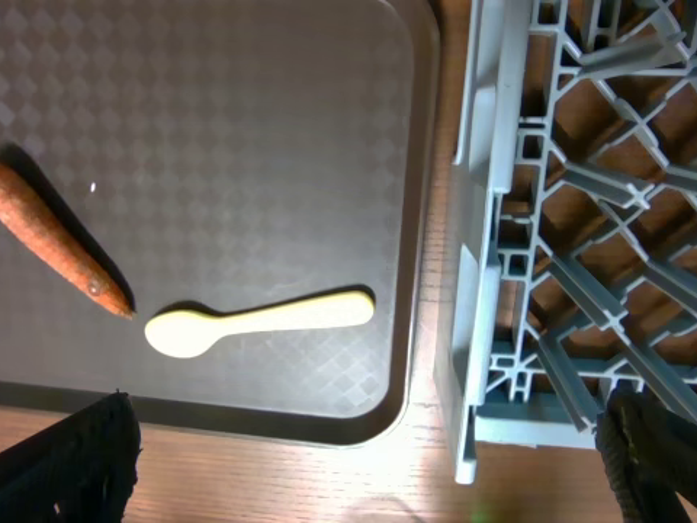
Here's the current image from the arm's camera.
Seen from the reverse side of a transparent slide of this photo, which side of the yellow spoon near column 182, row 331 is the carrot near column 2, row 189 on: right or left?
right
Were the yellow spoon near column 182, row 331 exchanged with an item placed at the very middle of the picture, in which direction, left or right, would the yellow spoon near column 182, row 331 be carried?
right
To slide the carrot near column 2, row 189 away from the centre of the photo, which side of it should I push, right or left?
right
